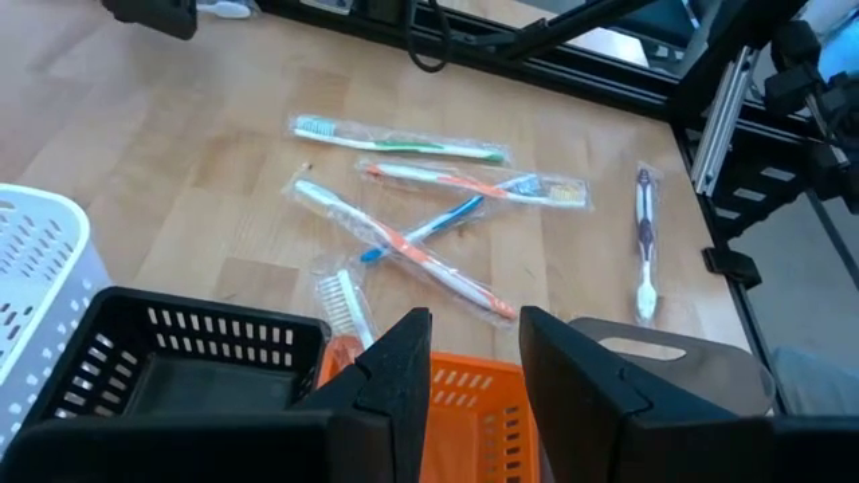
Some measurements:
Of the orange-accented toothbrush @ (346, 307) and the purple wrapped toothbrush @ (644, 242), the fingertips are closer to the orange-accented toothbrush.
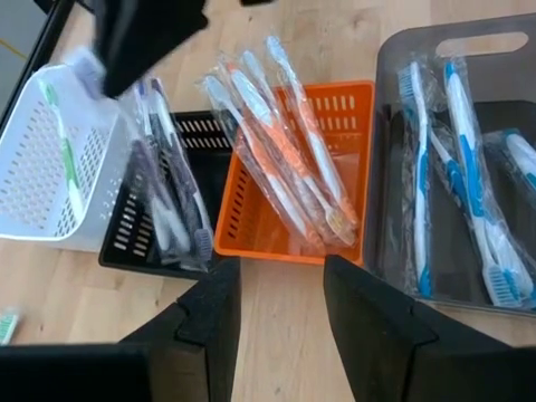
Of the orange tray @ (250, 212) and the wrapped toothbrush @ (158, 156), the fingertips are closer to the orange tray.
